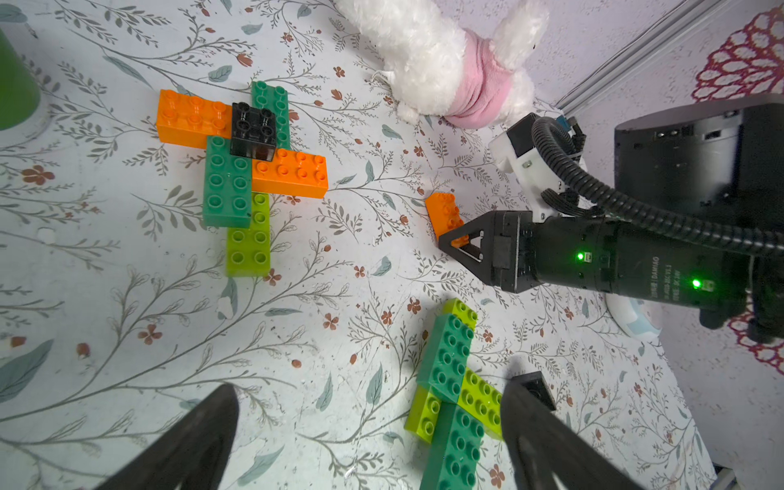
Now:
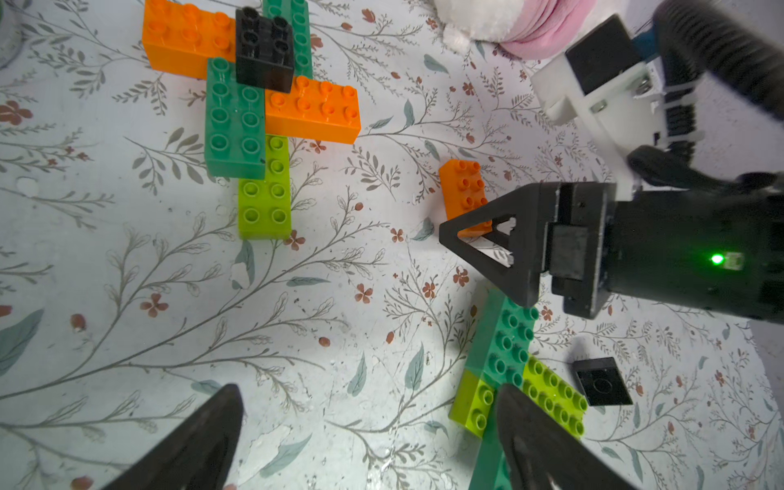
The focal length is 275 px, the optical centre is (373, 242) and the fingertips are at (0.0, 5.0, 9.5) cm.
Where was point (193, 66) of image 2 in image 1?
[194, 140]
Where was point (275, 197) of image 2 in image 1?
[257, 242]
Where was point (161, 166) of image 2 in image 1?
[161, 217]
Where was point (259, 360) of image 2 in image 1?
[239, 381]
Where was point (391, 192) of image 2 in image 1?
[354, 236]
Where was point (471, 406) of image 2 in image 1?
[421, 415]
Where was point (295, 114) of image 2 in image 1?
[275, 177]
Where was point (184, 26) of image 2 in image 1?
[190, 112]
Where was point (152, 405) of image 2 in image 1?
[144, 422]
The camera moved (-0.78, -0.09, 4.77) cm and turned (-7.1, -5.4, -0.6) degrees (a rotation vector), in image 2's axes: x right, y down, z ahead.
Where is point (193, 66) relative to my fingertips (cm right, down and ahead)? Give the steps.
Same point in image 1: (194, 140)
Lens distortion: small
Without the rotation = (194, 140) rotated by (7.1, 5.4, 0.6) degrees = (222, 104)
Shift in y = 104 - 66 = 38 px
Pixels from centre = 104 - 242 = -138 px
Depth = (focal length * move down - pixels from centre * move ahead) / shift = (275 * (-0.09) - (-138) * 4.77) / 38 = (-24.75 - (-658.26)) / 38 = 633.51 / 38 = 16.7 cm
Right of the camera: about -10.9 cm
Down from the camera: about -10.1 cm
From the fingertips = (right, down, depth) - fingertips = (-10.9, -10.1, 16.7) - (0.0, 5.0, 9.5) = (-10.9, -15.1, 7.2) cm
Between the fingers? no
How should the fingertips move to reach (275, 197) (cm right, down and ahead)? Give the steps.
Same point in image 1: (257, 242)
Lens distortion: small
Without the rotation = (257, 242) rotated by (7.1, 5.4, 0.6) degrees = (286, 207)
Shift in x = 286 - 275 = 11 px
Pixels from centre = 286 - 373 = -87 px
Depth = (focal length * move right - pixels from centre * move ahead) / shift = (275 * (-0.78) - (-87) * 4.77) / 11 = (-214.5 - (-414.99)) / 11 = 200.49 / 11 = 18.2 cm
Right of the camera: about -6.5 cm
Down from the camera: about -2.8 cm
From the fingertips = (right, down, depth) - fingertips = (-6.5, -2.8, 18.2) - (0.0, 5.0, 9.5) = (-6.5, -7.8, 8.7) cm
Between the fingers? no
